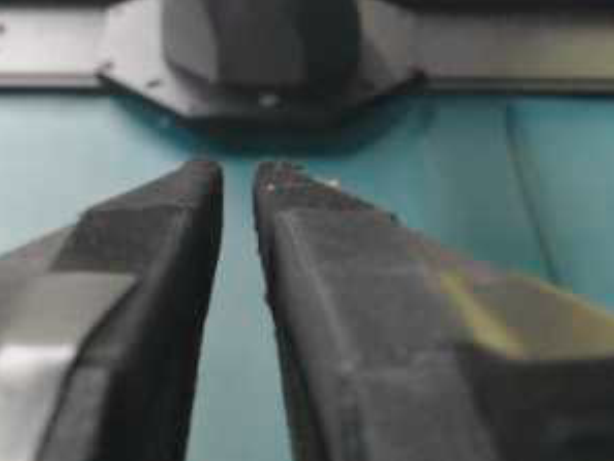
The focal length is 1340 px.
- proximity winner the point at 19,34 vs the point at 457,174: the point at 457,174
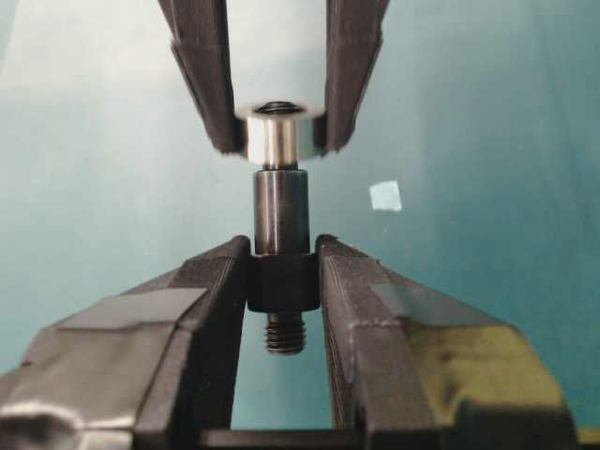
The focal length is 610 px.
- proximity winner the point at 41,125 vs the point at 501,175: the point at 501,175
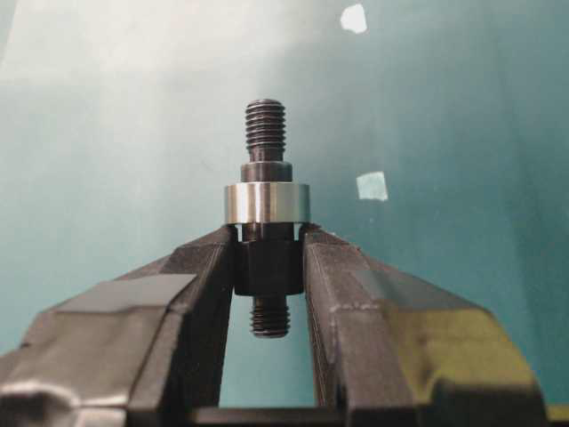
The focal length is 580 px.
- proximity winner the point at 487,212 vs the point at 77,100: the point at 487,212
